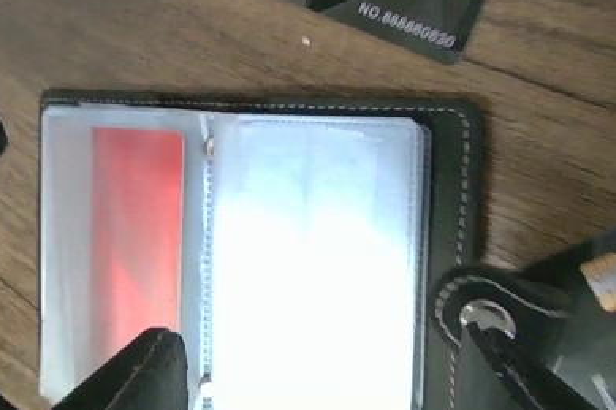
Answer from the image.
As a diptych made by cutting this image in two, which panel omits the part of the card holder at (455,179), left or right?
left

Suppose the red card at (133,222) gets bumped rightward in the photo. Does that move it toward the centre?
yes

